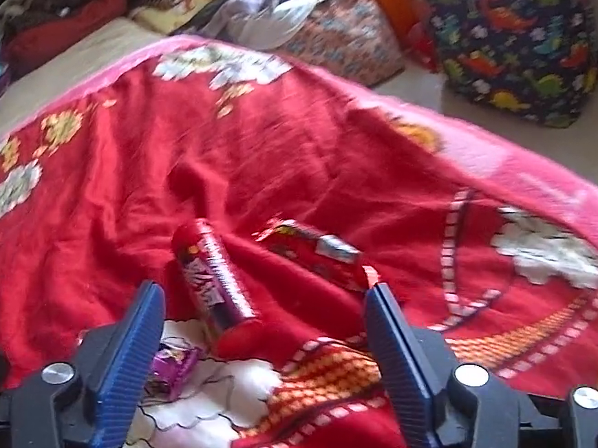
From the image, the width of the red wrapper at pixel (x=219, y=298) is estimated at three centimetres.
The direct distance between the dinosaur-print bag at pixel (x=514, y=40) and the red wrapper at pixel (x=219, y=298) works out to one hundred centimetres.
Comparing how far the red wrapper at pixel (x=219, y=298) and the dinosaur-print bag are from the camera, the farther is the dinosaur-print bag.
